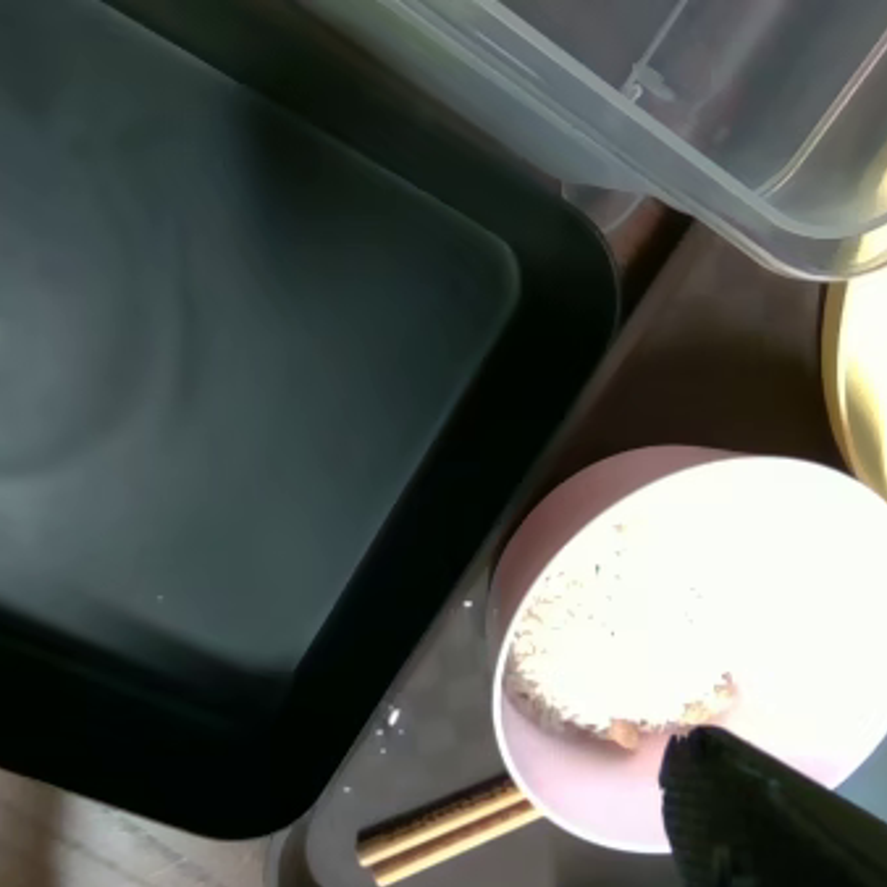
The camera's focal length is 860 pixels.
### To slide the black tray at (35, 355) toward the centre of the photo, which side of it should you push on, right or left?
(A) left
(B) right
A

### Which way, left or right, should you tell someone standing behind the camera and facing the same way to turn so the black tray at (35, 355) is straight ahead?
(A) left
(B) right
A

